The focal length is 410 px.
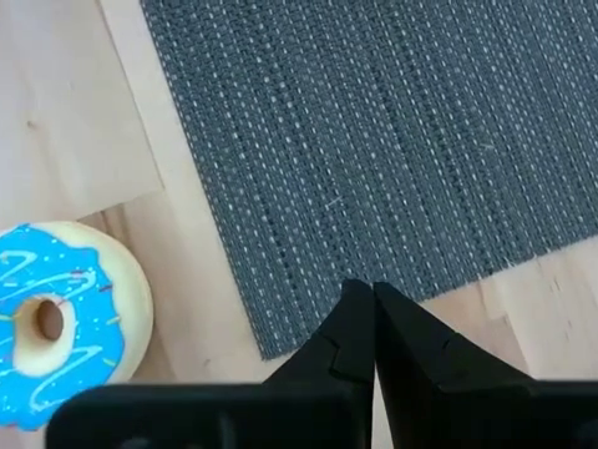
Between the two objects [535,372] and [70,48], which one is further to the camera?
[70,48]

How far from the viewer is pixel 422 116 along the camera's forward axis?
193mm

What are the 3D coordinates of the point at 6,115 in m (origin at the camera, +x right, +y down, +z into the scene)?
(-0.137, -0.051, 0.203)

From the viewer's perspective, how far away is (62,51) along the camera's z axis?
0.204 meters

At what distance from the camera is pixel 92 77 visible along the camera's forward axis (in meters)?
0.202

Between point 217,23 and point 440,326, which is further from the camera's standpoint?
point 217,23

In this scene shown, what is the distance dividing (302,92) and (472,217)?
0.101 meters

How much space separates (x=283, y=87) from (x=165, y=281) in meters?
0.107

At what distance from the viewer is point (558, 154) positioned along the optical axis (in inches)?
7.43

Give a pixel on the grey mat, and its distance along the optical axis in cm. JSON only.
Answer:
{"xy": [432, 149], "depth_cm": 19.2}

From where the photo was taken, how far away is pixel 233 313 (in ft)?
0.627

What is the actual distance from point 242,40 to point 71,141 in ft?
0.308

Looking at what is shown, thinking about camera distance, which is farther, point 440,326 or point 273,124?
point 273,124

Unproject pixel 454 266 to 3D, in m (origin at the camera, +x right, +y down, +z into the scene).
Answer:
(0.074, 0.020, 0.187)

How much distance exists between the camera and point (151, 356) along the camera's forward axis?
192 millimetres

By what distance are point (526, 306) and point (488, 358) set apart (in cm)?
14.5

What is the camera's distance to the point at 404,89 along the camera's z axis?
0.638 ft

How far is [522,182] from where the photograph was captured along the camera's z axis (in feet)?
0.618
